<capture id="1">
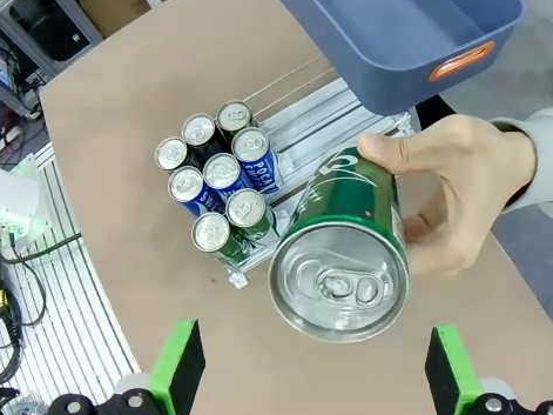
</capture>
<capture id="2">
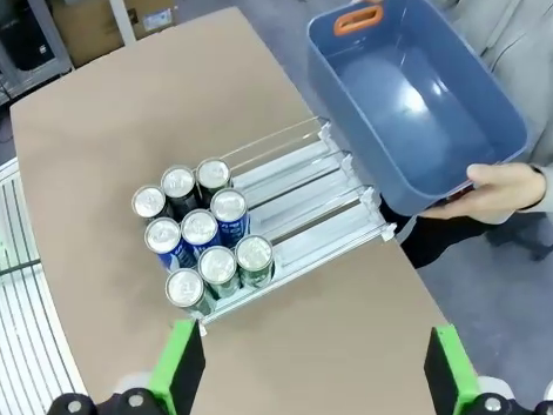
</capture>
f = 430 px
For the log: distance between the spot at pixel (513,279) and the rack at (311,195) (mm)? 1352 mm
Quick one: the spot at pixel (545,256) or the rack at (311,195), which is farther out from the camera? The spot at pixel (545,256) is the farther one.
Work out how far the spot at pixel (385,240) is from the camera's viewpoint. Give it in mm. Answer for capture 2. Somewhere near 725 mm.
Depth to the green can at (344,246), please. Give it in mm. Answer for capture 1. Somewhere near 194 mm.
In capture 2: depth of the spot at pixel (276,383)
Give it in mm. About 631 mm.
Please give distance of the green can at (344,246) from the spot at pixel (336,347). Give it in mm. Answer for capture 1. They're about 448 mm apart.
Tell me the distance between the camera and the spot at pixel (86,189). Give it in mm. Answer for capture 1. About 765 mm.
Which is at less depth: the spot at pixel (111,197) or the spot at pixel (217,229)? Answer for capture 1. The spot at pixel (217,229) is nearer the lens.
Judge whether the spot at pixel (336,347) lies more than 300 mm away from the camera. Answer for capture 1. Yep.
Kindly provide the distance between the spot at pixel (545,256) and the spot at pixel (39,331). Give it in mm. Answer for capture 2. Just about 1963 mm.
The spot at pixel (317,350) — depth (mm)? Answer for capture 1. The spot at pixel (317,350) sits about 601 mm away.
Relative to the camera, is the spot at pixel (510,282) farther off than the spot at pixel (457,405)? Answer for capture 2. Yep.
